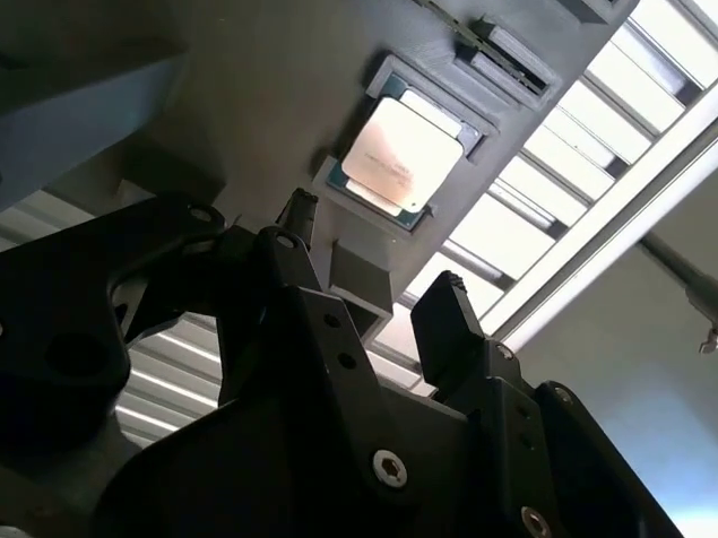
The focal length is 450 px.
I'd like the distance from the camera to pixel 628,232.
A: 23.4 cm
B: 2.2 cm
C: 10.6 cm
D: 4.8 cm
A: 23.4 cm
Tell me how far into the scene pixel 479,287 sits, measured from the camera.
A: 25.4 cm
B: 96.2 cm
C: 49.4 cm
A: 25.4 cm
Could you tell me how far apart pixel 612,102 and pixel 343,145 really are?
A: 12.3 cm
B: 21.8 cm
A: 12.3 cm
